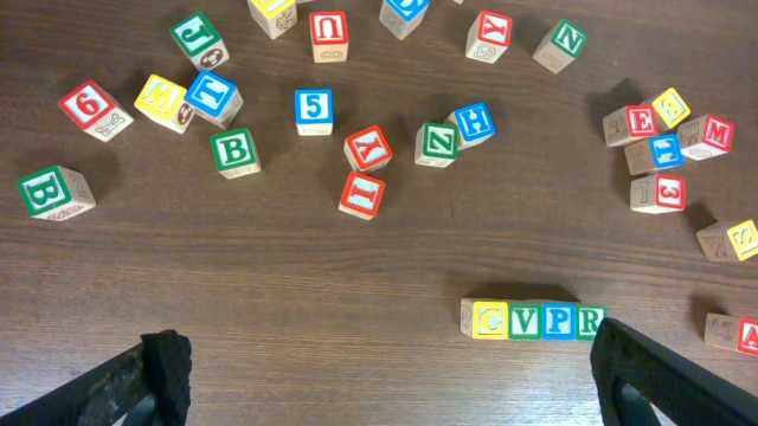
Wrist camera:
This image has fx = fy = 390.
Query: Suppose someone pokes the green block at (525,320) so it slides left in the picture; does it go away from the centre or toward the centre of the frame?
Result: toward the centre
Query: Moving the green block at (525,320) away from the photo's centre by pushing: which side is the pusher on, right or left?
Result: left
